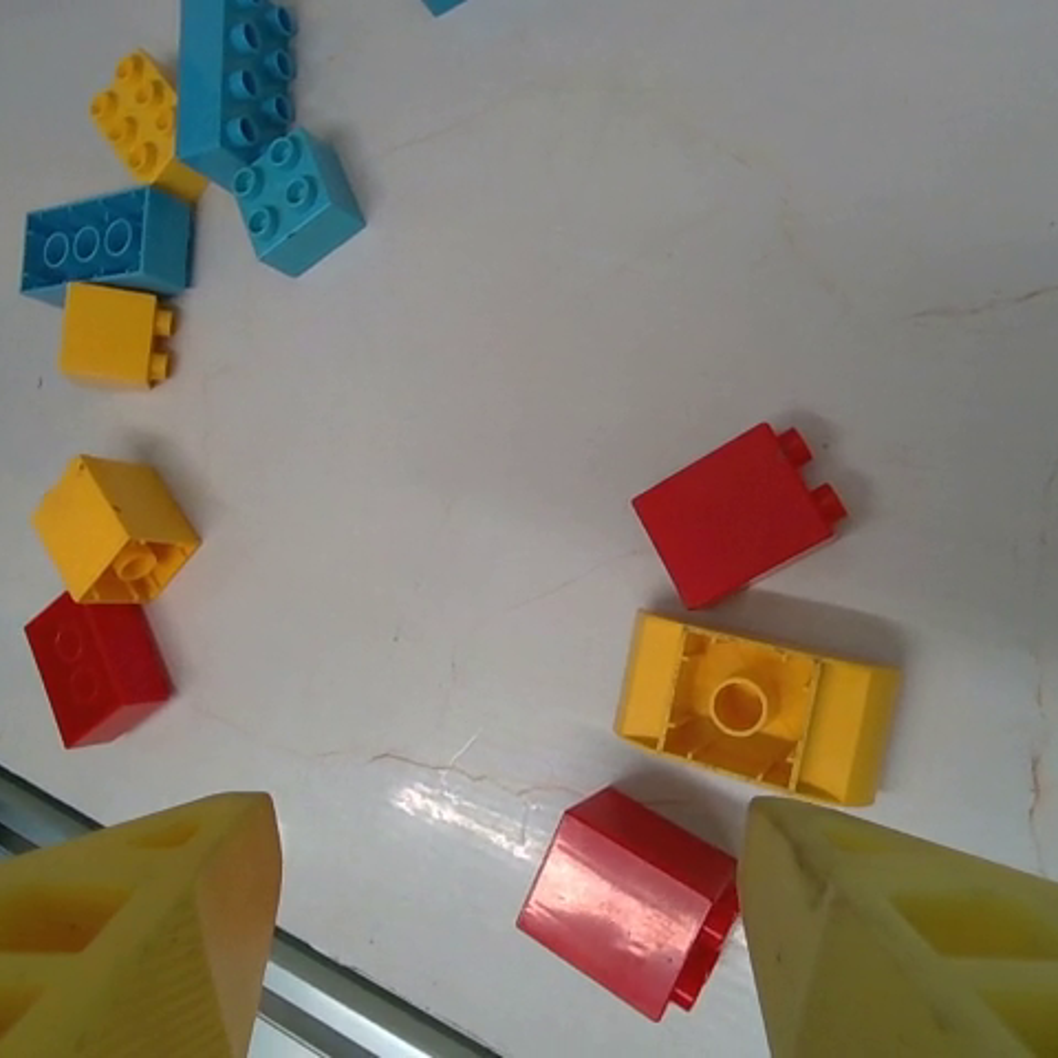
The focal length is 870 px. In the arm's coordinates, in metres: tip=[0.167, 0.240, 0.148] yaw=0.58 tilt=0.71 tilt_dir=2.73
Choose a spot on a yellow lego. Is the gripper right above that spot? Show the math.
Yellow lego: pixel (783, 717)
Where the gripper would land: (724, 728)
Error right in the image ≈ 0.012 m
Error up in the image ≈ 0.003 m
Image right, in the arm's axes = (cos(yaw), sin(yaw)) = (cos(0.58), sin(0.58)) = (0.836, 0.548)
Image up, in the arm's axes = (-sin(yaw), cos(yaw)) = (-0.548, 0.836)
Move = error right · image right + error up · image up = 0.012 · (0.836, 0.548) + 0.003 · (-0.548, 0.836) = (0.008, 0.009) m
New position = tip + move = (0.167, 0.240) + (0.008, 0.009) = (0.175, 0.249) m
Distance to move = √(0.008² + 0.009²) = 0.012 m
Lined up (within 0.02 m)? 0.012 < 0.02, so yes
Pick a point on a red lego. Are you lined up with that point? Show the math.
Red lego: pixel (631, 898)
Where the gripper would land: (724, 728)
Error right in the image ≈ -0.020 m
Error up in the image ≈ -0.037 m
Image right, in the arm's axes = (cos(yaw), sin(yaw)) = (cos(0.58), sin(0.58)) = (0.836, 0.548)
Image up, in the arm's axes = (-sin(yaw), cos(yaw)) = (-0.548, 0.836)
Move = error right · image right + error up · image up = -0.020 · (0.836, 0.548) + (-0.037) · (-0.548, 0.836) = (0.004, -0.042) m
New position = tip + move = (0.167, 0.240) + (0.004, -0.042) = (0.171, 0.198) m
Distance to move = √(0.004² + (-0.042)²) = 0.042 m
Lined up (within 0.02 m)? 0.042 ≥ 0.02, so no
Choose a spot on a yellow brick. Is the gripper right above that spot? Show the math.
Yellow brick: pixel (133, 111)
Where the gripper would land: (724, 728)
Error right in the image ≈ -0.200 m
Error up in the image ≈ 0.203 m
Image right, in the arm's axes = (cos(yaw), sin(yaw)) = (cos(0.58), sin(0.58)) = (0.836, 0.548)
Image up, in the arm's axes = (-sin(yaw), cos(yaw)) = (-0.548, 0.836)
Move = error right · image right + error up · image up = -0.200 · (0.836, 0.548) + 0.203 · (-0.548, 0.836) = (-0.278, 0.060) m
New position = tip + move = (0.167, 0.240) + (-0.278, 0.060) = (-0.111, 0.300) m
Distance to move = √((-0.278)² + 0.060²) = 0.284 m
Lined up (within 0.02 m)? 0.284 ≥ 0.02, so no
